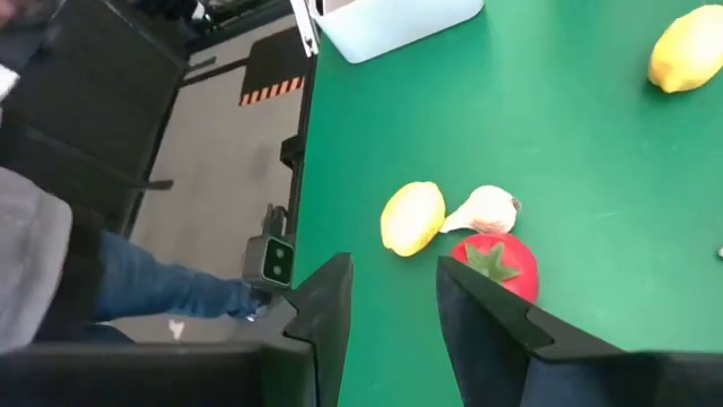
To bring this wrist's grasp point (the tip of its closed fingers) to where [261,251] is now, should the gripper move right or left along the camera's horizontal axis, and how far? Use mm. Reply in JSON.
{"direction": "left", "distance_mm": 109}

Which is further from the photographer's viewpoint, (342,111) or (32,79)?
(32,79)

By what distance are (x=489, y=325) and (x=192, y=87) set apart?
2.54 m

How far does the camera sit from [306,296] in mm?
76

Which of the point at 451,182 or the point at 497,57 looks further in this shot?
the point at 497,57

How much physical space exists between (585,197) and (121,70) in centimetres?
242.0

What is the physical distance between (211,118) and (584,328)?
2108 millimetres

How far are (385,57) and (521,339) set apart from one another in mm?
444

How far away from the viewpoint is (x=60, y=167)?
171.8 cm

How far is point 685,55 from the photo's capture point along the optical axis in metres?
0.27

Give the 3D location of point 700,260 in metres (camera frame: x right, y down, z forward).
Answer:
(0.232, 0.037, 0.250)

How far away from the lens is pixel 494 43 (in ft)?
1.30

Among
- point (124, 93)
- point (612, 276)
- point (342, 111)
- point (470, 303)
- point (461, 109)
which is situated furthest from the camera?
point (124, 93)

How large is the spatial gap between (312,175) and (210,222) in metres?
1.42

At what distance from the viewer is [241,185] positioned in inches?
66.59

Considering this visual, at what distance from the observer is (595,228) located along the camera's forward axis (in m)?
0.28

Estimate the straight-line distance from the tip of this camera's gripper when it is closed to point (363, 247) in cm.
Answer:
25.3

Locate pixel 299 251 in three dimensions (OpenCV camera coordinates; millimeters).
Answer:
(-67, 47, 389)

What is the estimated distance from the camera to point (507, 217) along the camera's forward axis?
0.948 ft

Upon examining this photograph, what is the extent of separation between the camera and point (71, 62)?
1803 millimetres

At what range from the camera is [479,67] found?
391mm

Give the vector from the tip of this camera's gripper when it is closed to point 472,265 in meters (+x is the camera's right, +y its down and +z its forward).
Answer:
(0.064, 0.021, 0.142)

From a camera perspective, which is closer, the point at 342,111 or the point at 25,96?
the point at 342,111

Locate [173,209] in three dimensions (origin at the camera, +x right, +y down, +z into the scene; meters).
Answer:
(-0.956, 0.014, 1.840)

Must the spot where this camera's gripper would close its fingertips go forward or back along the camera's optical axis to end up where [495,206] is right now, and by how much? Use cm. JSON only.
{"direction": "forward", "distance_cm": 18.0}

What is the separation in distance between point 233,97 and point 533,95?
6.380 ft

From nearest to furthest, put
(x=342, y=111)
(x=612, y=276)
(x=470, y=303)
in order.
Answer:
(x=470, y=303), (x=612, y=276), (x=342, y=111)
